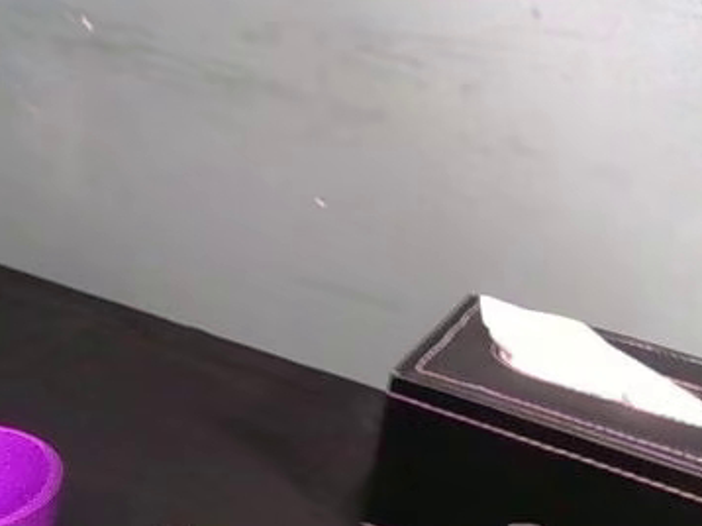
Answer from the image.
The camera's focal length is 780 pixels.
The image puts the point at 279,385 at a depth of 51.0 centimetres.
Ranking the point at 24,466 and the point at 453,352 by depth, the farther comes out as the point at 453,352.
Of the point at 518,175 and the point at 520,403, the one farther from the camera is the point at 518,175.
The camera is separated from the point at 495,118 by 71.0 centimetres.
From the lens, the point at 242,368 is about 52.7 centimetres away.
